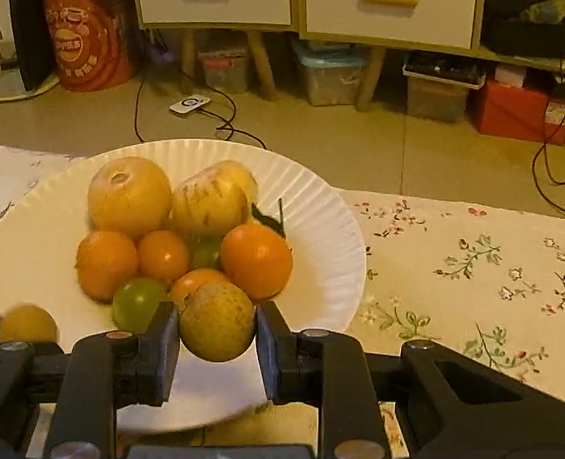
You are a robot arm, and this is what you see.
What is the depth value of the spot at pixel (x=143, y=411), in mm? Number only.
179
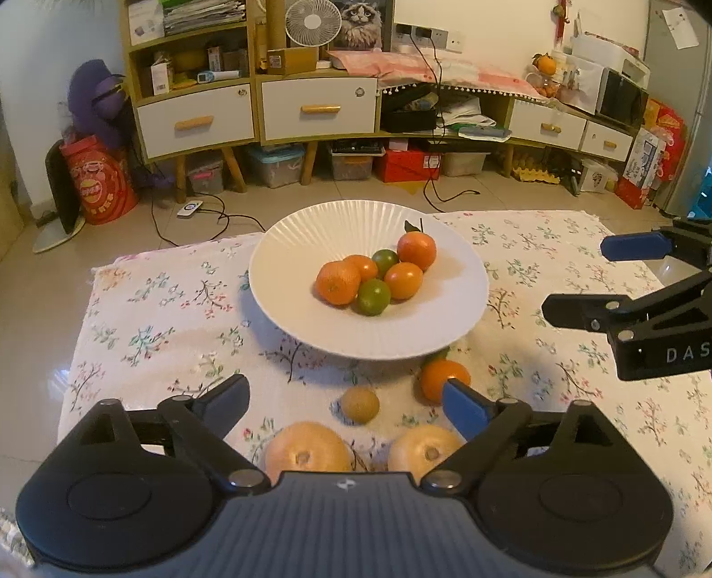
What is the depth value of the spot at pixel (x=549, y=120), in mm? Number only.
1121
